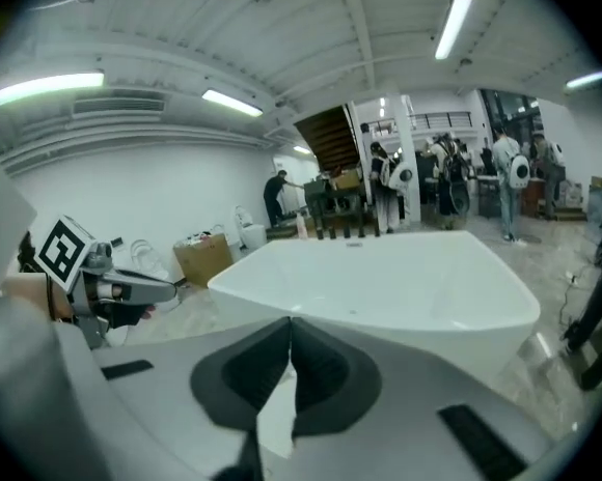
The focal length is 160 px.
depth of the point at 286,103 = 2.553 m
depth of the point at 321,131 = 3.731 m
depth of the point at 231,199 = 3.368 m
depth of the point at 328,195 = 3.083 m
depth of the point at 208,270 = 2.027 m
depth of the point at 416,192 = 2.593 m
